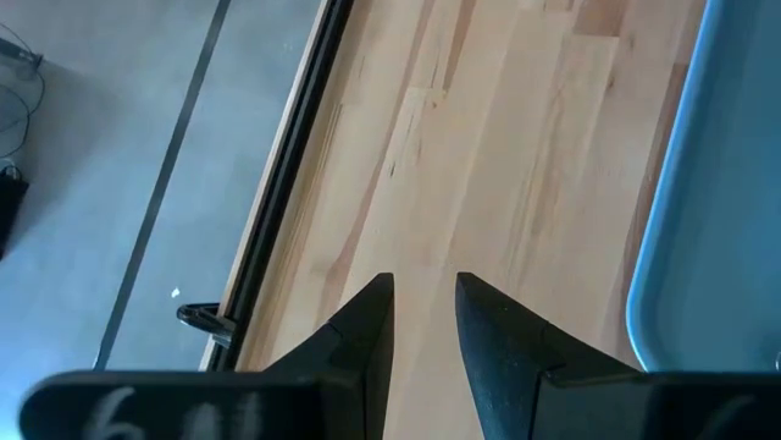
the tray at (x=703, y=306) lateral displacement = Right: 21.5 centimeters
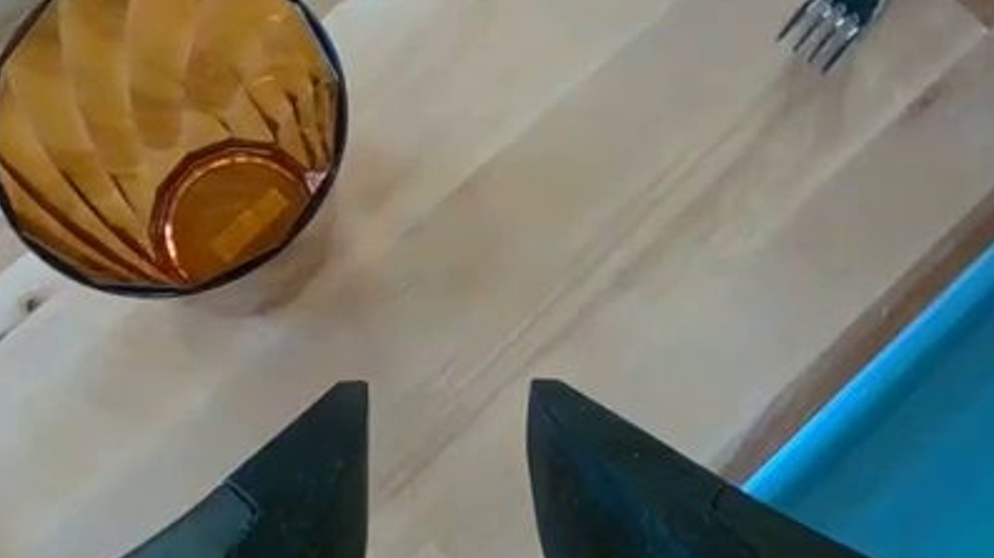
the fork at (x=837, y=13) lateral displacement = Right: 17.1 centimeters
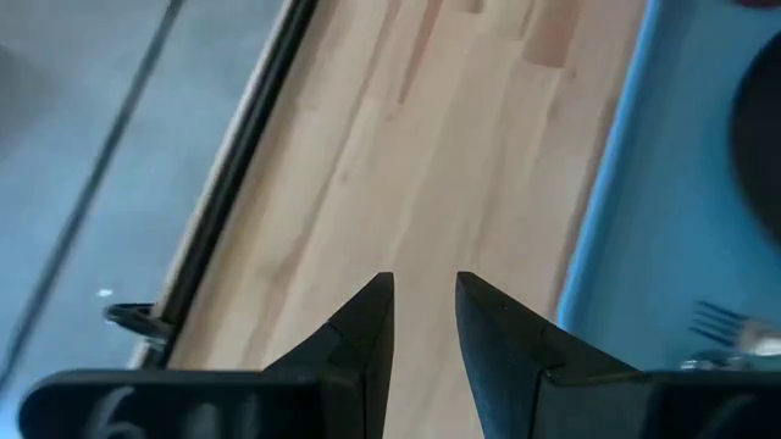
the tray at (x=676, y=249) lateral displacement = Right: 21.6 centimeters
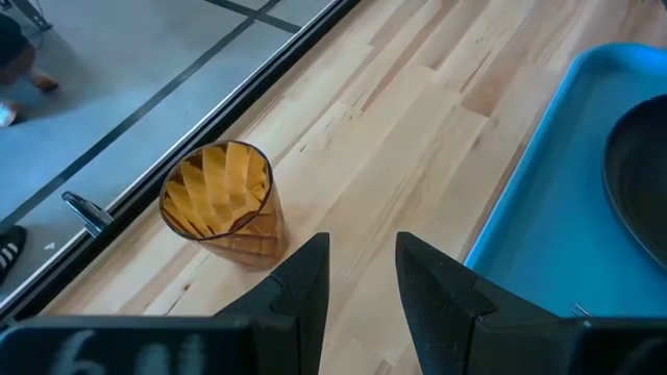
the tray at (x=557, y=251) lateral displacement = Right: 19.8 centimeters
